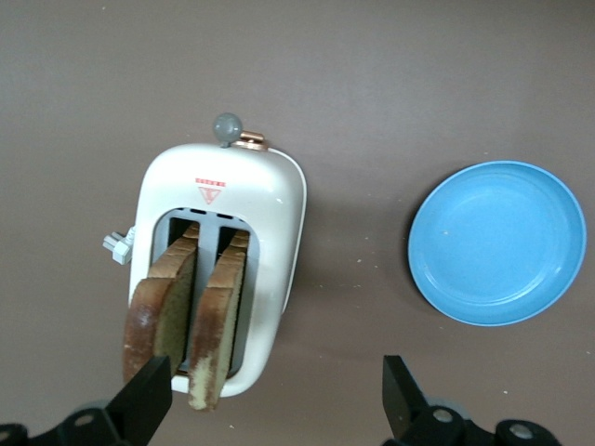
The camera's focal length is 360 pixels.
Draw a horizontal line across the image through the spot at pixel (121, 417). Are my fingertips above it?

Yes.

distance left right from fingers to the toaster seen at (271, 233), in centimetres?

Estimate: 1.4 cm left.

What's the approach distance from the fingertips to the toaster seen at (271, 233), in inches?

About 5.0 in along the axis.

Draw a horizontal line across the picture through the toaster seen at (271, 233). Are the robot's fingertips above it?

No.

